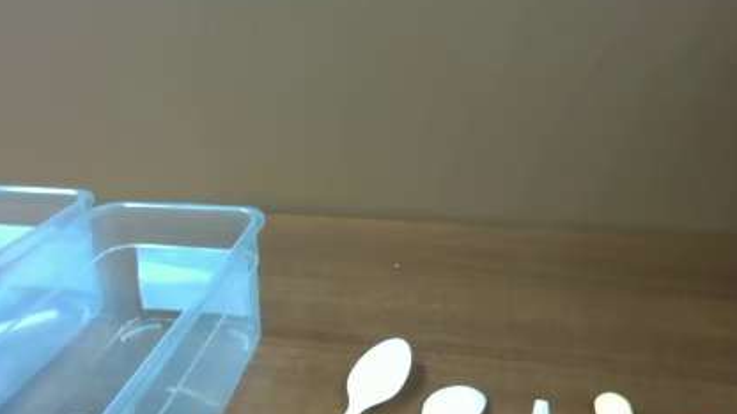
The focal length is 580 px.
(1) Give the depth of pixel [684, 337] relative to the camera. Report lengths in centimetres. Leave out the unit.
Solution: 42.7
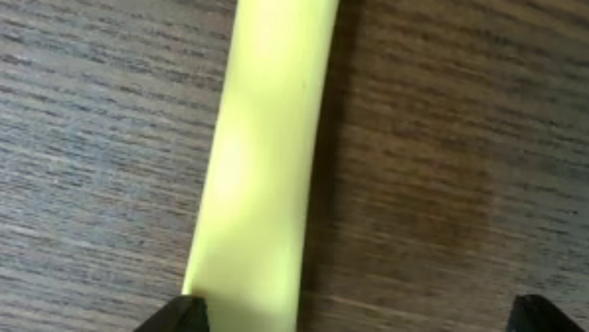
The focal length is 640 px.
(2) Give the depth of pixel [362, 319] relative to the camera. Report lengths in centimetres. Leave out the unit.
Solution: 11.3
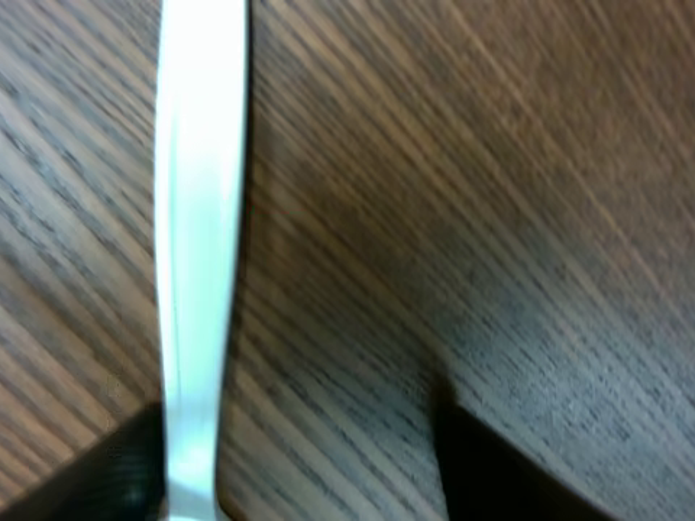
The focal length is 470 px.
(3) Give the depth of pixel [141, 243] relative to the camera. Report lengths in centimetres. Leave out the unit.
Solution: 7.9
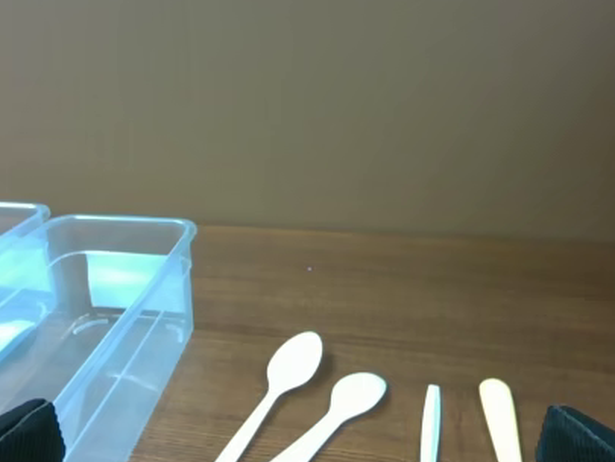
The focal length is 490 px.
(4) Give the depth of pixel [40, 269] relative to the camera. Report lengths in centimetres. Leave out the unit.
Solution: 43.0
